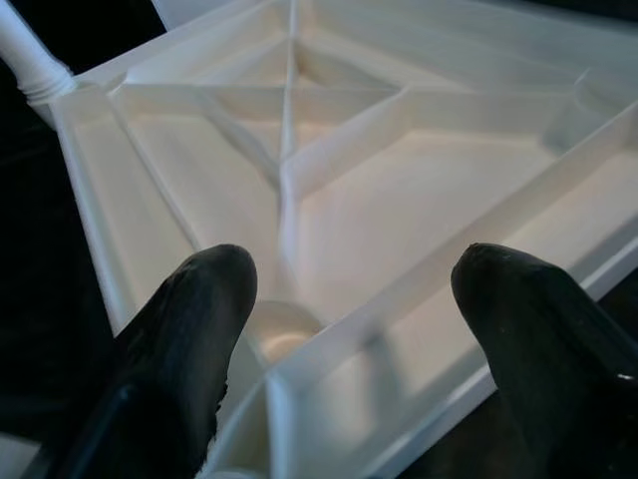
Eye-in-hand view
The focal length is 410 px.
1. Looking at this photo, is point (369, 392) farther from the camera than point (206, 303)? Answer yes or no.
yes
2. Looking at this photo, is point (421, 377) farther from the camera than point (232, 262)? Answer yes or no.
yes
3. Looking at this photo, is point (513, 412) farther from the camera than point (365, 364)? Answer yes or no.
no
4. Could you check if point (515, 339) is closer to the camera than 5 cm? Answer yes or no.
no
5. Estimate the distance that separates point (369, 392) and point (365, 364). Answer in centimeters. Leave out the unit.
0.9
